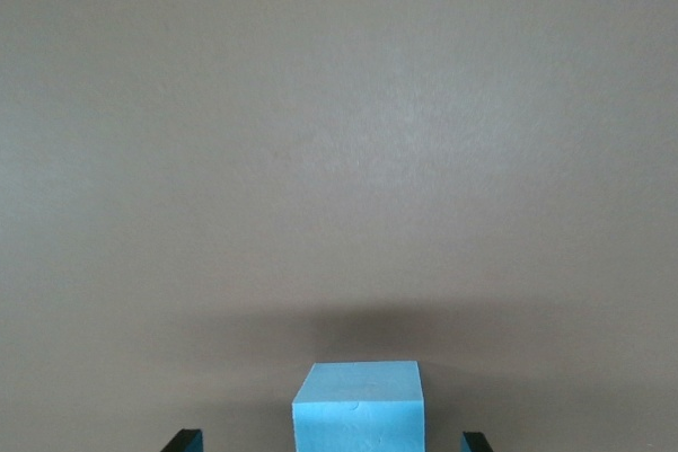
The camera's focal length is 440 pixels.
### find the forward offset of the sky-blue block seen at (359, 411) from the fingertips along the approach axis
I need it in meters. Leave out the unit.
0.018

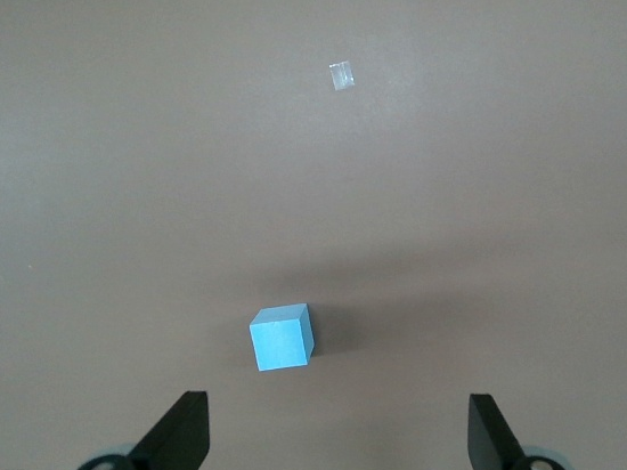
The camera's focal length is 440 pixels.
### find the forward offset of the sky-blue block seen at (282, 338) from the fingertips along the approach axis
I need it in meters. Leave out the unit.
0.357

